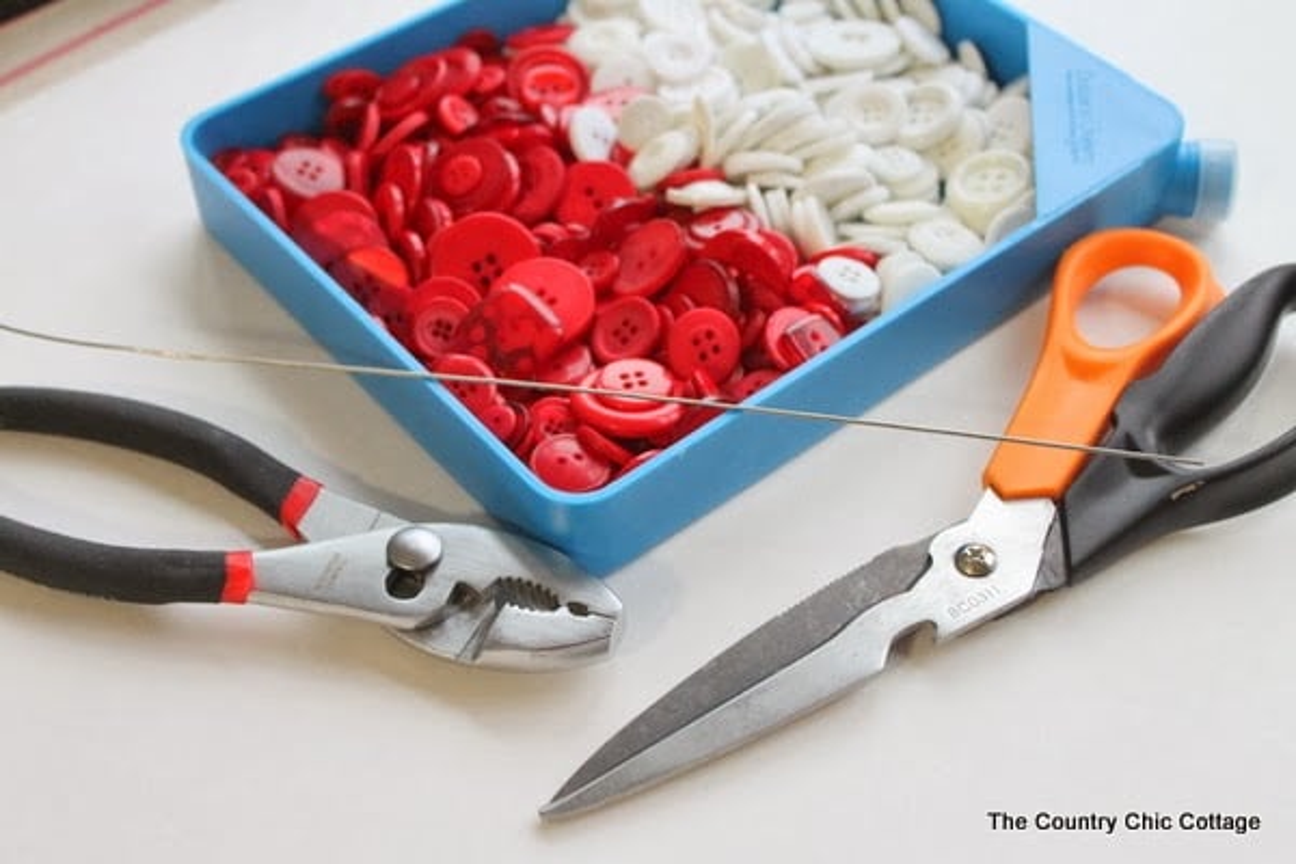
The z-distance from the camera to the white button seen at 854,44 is 611 millimetres.
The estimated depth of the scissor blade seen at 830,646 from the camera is 488 millimetres.
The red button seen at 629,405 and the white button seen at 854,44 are 132 millimetres apart.
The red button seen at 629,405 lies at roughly 529 millimetres from the camera.
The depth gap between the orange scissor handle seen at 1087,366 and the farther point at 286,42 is 116 millimetres.
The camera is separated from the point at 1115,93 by 581 millimetres.
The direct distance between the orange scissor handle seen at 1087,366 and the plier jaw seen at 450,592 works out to 143 millimetres.
